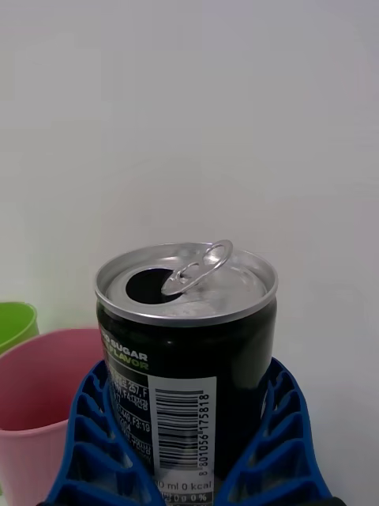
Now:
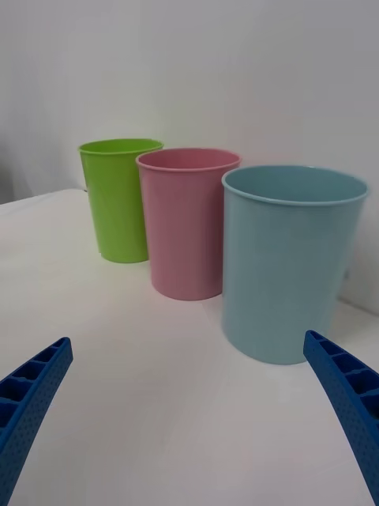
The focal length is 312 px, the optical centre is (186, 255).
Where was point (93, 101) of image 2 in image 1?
out of view
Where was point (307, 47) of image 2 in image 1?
[193, 209]
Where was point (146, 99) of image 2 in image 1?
[15, 243]
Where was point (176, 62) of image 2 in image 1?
[41, 208]
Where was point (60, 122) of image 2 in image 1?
out of view
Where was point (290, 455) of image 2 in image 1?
out of view
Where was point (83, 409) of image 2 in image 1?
out of view
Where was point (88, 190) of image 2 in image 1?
out of view
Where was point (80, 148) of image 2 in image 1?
out of view
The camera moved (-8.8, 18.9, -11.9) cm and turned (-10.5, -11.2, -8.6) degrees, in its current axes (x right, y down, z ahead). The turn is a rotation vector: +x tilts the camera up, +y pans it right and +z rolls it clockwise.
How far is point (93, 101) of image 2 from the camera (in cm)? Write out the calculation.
Match in image 1: out of view, so can't triangulate
Estimated depth ≈ 83.5 cm
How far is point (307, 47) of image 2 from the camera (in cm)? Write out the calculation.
Match in image 1: (193, 209)
Lens distortion: too large to triangulate
Estimated depth ≈ 42.7 cm
